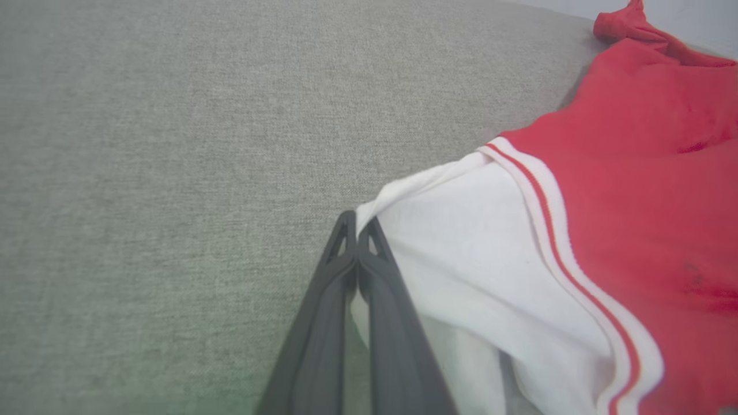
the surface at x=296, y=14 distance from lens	208 mm
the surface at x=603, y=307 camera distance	117 mm
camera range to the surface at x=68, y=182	116 mm
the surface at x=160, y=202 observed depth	118 mm
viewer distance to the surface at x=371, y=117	160 mm
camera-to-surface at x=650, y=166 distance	151 mm
